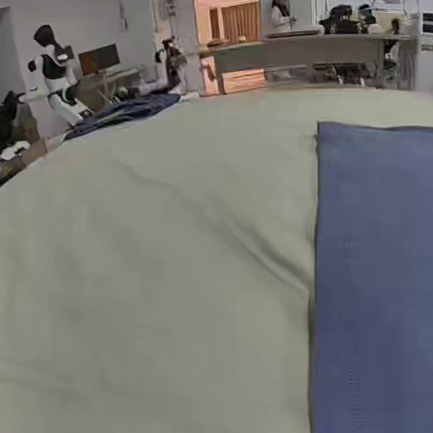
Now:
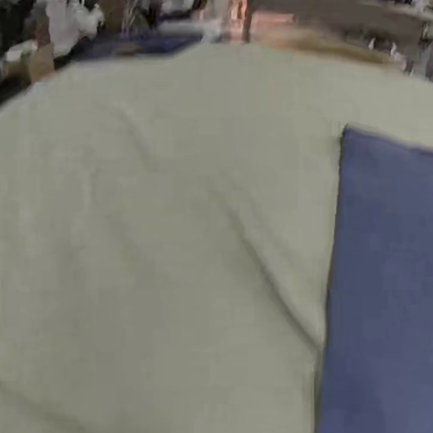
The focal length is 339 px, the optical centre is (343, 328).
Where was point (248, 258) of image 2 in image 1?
[236, 227]
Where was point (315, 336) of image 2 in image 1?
[307, 273]
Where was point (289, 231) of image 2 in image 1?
[274, 202]
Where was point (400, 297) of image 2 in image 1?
[392, 231]
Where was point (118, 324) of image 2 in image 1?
[112, 298]
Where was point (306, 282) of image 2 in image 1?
[294, 234]
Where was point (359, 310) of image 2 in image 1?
[351, 246]
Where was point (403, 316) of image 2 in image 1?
[398, 246]
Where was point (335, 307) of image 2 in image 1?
[326, 248]
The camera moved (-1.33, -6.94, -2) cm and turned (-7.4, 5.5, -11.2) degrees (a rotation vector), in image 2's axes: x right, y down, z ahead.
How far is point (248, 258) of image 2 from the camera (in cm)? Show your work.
Same point in image 1: (236, 227)
Lens distortion: too large to triangulate
Depth by eye ≈ 23.5 cm
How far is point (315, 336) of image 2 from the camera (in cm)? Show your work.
Same point in image 1: (307, 273)
Lens distortion: small
With the camera's turn undone = (307, 273) rotated by (7.4, -5.5, 11.2) degrees = (289, 216)
Parallax in y = 216 − 336 = -120 px
Pixels from centre = 216 − 328 = -112 px
Depth = (focal length × move down − pixels from centre × move ahead) ÷ parallax = (339 × (-6.94) − (-112) × (-2)) ÷ (-120) = (-2352.66 − 224) ÷ (-120) = -2576.66 ÷ (-120) = 21.5 cm
